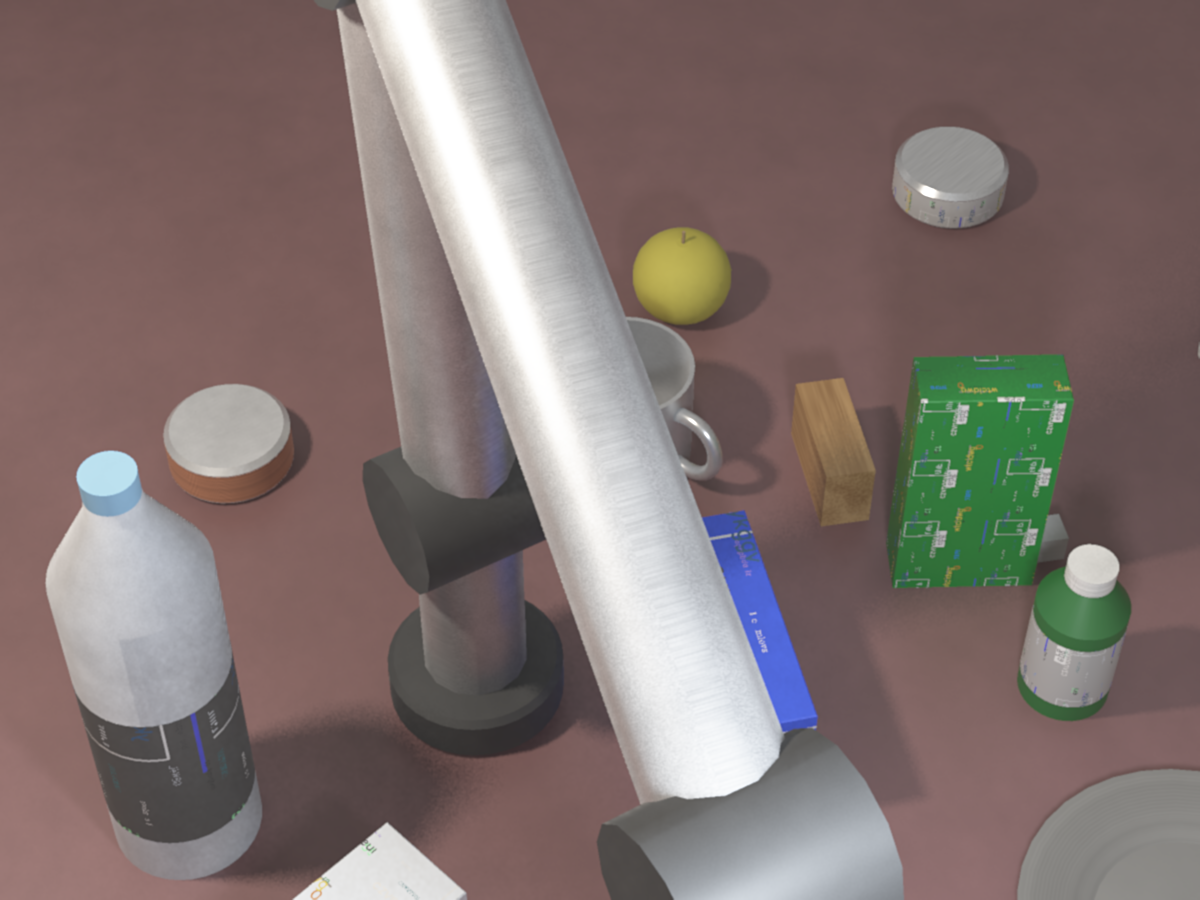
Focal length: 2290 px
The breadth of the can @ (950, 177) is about 0.3 ft.
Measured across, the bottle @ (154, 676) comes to 0.3 ft.
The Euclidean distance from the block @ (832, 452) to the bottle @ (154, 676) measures 1.7 ft.
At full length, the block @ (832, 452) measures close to 0.3 ft.
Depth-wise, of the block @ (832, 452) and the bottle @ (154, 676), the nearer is the bottle.
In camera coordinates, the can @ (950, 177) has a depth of 5.6 ft.
